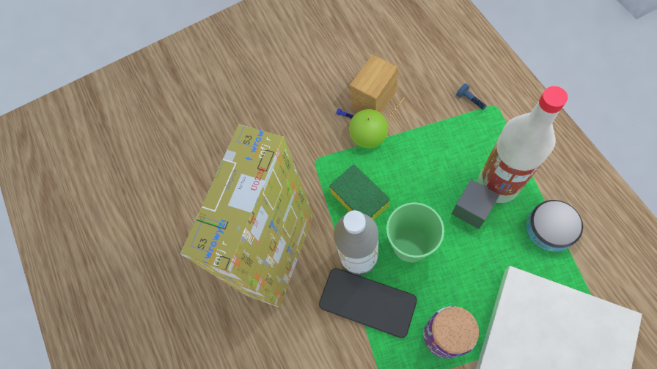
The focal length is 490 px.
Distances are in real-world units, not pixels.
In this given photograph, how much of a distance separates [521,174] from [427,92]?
296 mm

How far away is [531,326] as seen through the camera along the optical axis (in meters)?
0.77

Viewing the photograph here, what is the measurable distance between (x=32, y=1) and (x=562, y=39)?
241.3 centimetres

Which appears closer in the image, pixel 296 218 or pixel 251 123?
pixel 296 218

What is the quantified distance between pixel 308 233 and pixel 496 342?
1.186ft

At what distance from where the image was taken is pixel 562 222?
0.82m

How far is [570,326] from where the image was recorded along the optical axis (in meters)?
0.77

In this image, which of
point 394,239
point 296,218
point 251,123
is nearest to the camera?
point 296,218

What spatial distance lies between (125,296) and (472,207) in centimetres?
63.1

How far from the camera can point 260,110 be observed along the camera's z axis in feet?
3.27

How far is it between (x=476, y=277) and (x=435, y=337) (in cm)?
18.5

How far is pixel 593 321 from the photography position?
0.77m

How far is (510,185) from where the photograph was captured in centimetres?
80.3

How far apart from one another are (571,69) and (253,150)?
177.0 cm

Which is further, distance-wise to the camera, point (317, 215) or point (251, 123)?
point (251, 123)

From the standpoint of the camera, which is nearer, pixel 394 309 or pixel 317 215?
pixel 394 309

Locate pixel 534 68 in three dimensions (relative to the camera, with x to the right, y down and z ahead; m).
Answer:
(0.827, -0.467, 1.970)

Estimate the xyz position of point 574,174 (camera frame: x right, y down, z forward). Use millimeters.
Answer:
(447, -18, 890)

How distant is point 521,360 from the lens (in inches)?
29.74

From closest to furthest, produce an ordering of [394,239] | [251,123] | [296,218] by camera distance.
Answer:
[296,218]
[394,239]
[251,123]

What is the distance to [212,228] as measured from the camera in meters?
0.57

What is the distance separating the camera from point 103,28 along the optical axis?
7.347 feet

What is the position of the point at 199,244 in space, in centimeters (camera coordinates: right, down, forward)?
(-14.9, 6.9, 56.3)
